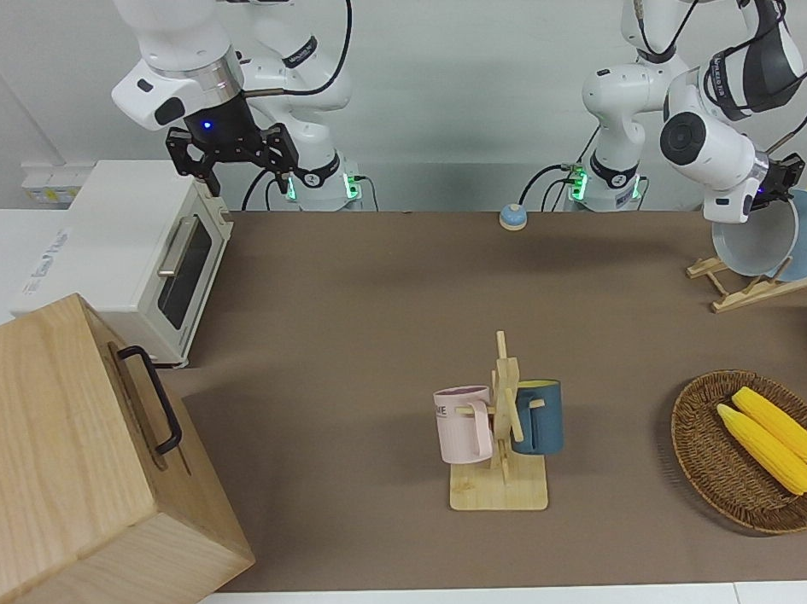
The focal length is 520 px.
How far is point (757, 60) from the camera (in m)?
0.693
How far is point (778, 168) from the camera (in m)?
0.850
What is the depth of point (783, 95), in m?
0.706
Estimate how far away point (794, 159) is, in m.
0.867
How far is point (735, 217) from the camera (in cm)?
82.4
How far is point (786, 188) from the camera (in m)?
0.913
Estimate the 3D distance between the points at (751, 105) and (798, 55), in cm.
7.8
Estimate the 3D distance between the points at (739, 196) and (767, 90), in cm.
16.5
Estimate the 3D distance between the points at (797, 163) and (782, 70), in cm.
23.3
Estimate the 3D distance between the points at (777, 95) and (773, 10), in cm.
11.8
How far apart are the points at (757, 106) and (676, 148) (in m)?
0.120
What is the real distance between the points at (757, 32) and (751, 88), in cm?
7.6
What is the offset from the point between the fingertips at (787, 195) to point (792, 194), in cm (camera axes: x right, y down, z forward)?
-0.4, 0.3, -1.9
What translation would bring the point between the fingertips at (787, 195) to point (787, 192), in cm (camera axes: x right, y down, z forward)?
-1.7, 0.0, -2.8
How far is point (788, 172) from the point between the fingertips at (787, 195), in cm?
6.2
